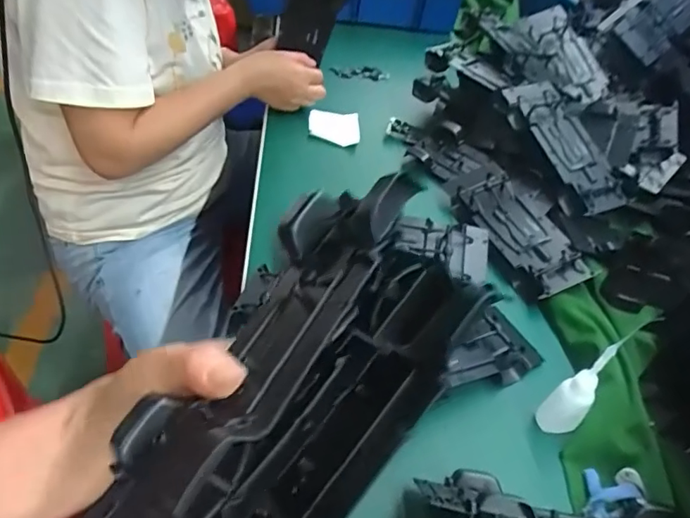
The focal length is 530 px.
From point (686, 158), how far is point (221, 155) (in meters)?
0.644

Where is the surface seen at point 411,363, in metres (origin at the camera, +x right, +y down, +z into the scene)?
(0.028, 0.045, 0.225)

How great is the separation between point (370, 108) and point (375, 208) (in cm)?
70.8

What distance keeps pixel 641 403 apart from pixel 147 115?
0.574 m

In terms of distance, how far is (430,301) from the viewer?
0.227 metres

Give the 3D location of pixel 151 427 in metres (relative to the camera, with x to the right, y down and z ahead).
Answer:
(-0.083, 0.072, 0.225)

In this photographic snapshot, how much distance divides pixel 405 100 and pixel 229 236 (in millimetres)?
374

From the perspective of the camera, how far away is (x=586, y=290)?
20.39 inches

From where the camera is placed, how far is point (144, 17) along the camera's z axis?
0.612 m

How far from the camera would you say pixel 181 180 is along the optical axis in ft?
2.449

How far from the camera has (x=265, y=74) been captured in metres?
0.672

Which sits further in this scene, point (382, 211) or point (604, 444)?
point (604, 444)

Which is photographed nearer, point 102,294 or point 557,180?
point 557,180

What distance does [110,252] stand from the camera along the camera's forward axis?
73.7cm

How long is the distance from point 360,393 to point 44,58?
20.84 inches

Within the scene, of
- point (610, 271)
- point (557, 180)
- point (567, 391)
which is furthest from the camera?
point (557, 180)

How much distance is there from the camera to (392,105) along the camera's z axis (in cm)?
89.2

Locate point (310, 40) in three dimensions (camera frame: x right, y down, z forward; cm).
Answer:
(-4.7, -29.4, 70.7)

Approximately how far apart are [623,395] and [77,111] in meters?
0.601

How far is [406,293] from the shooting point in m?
0.225

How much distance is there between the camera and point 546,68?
72.1cm

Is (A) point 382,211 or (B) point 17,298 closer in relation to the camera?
(A) point 382,211

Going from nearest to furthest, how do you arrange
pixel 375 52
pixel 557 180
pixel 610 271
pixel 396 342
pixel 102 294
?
pixel 396 342
pixel 610 271
pixel 557 180
pixel 102 294
pixel 375 52
